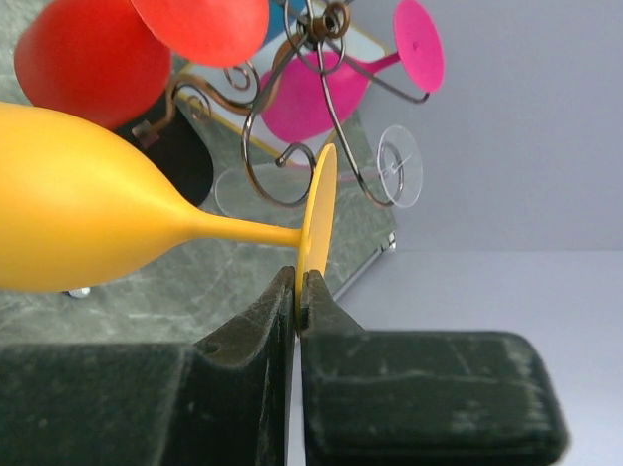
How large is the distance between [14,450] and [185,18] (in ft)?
0.585

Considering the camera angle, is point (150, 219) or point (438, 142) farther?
point (438, 142)

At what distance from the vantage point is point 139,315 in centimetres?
47.9

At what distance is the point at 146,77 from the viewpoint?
0.240 metres

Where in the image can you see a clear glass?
(399,166)

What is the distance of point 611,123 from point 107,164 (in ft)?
2.111

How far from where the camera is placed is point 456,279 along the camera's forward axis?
70.5cm

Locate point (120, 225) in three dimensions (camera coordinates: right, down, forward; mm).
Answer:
(-71, -3, 146)

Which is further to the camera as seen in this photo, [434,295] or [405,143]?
[434,295]

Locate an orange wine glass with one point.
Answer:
(80, 226)

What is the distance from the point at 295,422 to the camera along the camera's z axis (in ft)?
0.099

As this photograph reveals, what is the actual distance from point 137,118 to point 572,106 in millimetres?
596

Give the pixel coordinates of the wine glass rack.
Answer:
[319,32]

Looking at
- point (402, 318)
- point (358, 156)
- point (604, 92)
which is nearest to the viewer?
point (604, 92)

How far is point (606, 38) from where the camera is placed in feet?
1.633

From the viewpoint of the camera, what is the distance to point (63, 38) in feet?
0.711

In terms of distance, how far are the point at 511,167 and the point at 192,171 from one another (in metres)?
0.512

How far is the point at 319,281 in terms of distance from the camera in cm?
13.5

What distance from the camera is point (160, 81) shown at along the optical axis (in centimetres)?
25.5

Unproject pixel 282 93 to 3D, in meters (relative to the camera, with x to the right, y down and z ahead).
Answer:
(-0.027, -0.132, 0.366)
